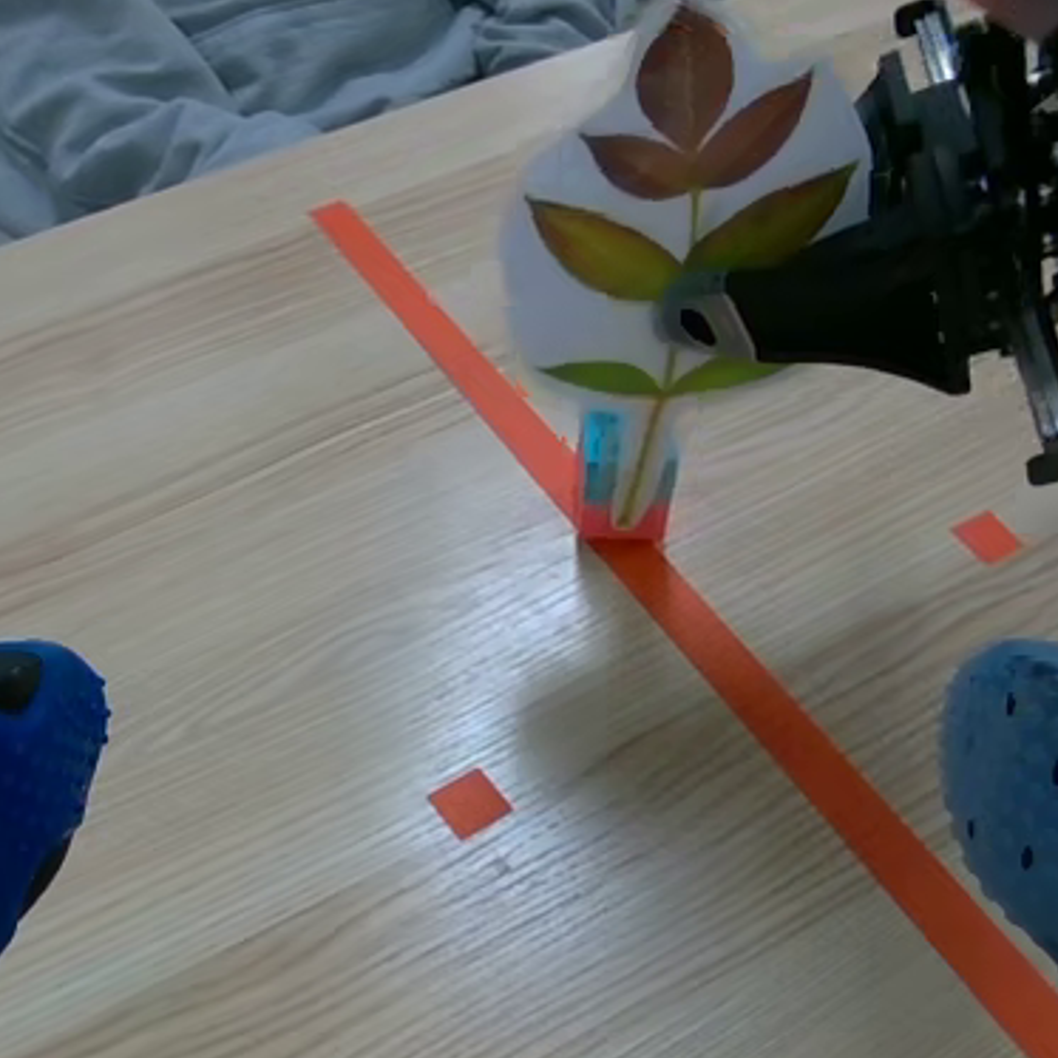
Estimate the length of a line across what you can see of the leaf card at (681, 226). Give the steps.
Real size ≈ 10.7 cm
Opposite edges: (556, 392), (806, 61)
Size in pixels = √((806 − 556)² + (392 − 61)²) = 415 px
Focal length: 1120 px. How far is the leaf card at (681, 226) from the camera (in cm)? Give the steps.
Depth = focal length × real size ÷ size in pixels = 1120 × 10.7 ÷ 415 = 28.9 cm
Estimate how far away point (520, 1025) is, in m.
0.312
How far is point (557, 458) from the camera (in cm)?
44.3
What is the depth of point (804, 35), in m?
0.622
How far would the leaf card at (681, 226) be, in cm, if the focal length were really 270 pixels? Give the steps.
Depth = focal length × real size ÷ size in pixels = 270 × 10.7 ÷ 415 = 7.0 cm
